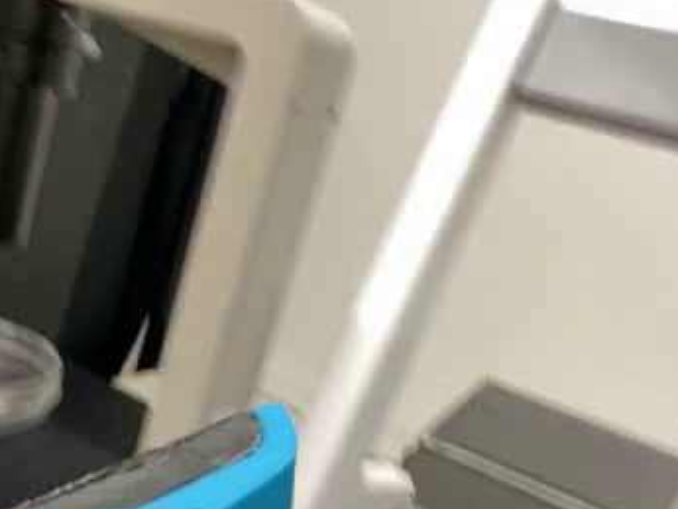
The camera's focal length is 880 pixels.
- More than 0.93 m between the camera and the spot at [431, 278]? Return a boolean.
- false
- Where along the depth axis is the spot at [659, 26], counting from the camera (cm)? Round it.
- 36 cm
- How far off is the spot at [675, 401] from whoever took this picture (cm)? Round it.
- 102 cm
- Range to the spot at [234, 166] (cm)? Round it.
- 31 cm
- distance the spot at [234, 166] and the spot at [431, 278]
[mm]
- 108 mm
